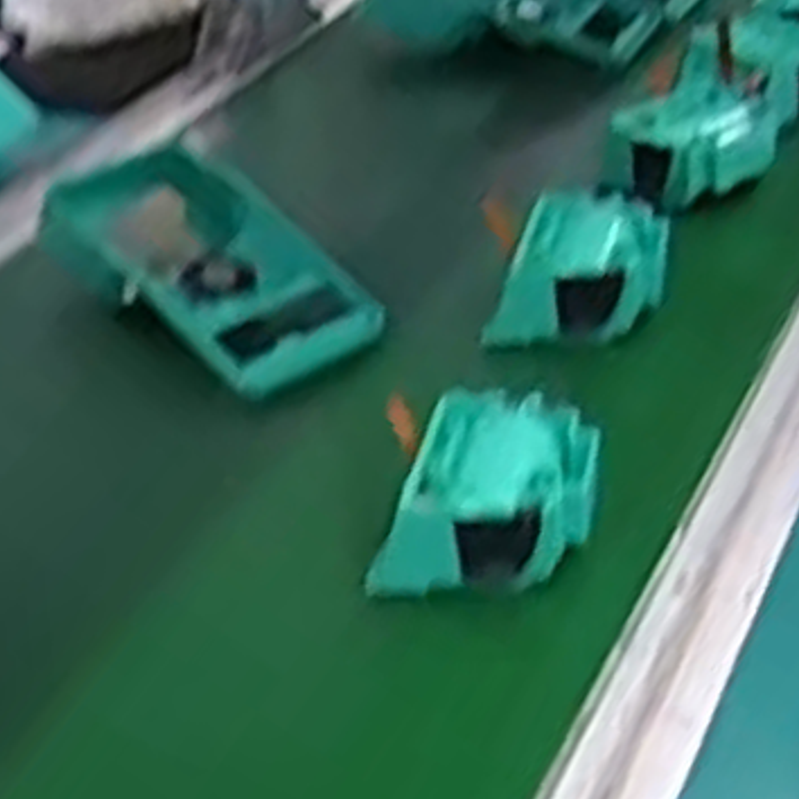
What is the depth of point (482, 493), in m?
0.576
